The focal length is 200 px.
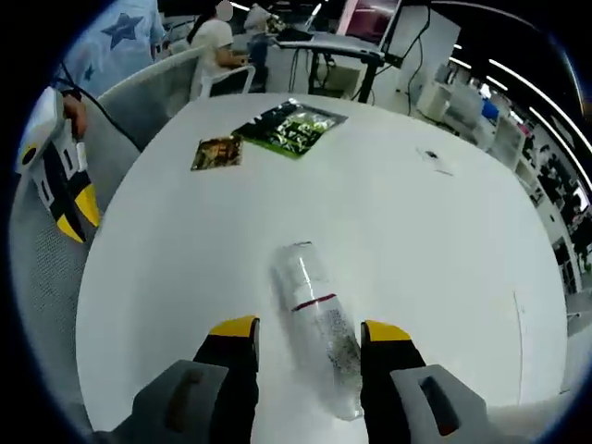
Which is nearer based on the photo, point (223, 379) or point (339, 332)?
point (223, 379)

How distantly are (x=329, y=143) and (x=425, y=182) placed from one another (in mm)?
144

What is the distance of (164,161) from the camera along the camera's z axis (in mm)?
197

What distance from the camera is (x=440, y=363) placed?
0.114m

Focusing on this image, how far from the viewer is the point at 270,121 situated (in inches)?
10.09

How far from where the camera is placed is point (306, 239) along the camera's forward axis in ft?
0.538

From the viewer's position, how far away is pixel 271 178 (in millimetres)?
196

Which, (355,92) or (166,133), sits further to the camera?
(355,92)

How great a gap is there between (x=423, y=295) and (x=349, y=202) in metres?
0.116

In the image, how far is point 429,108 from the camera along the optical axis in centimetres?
209.4

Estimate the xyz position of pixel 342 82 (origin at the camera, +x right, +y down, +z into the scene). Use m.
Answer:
(0.343, -1.486, 1.510)

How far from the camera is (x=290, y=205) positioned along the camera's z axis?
0.591 ft

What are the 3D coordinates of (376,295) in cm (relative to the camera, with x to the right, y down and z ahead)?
(5.5, 5.1, 14.5)

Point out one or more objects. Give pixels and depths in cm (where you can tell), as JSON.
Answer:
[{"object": "clear bottle", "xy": [313, 309]}, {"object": "white round table", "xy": [185, 277], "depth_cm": 13.1}, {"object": "gold packet", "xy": [217, 153], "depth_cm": 21.0}, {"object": "green packet", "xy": [291, 125], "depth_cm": 25.5}]

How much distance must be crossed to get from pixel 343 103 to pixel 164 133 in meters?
0.354

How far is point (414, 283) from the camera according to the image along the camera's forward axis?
0.154 metres

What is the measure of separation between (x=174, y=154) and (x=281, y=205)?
0.586 ft

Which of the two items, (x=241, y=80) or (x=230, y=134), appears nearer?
(x=230, y=134)
